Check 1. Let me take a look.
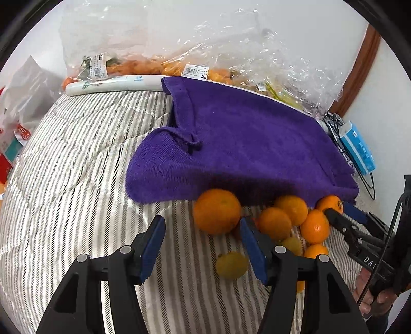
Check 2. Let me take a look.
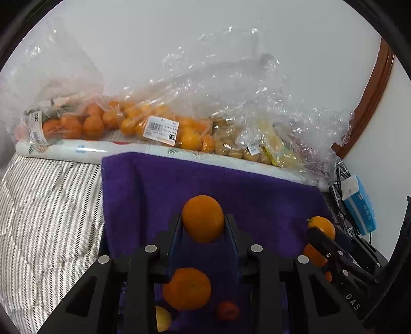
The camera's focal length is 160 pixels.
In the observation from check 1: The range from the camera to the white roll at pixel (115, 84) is 8.8 inches.
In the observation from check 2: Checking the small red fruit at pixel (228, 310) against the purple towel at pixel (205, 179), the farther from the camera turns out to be the purple towel.
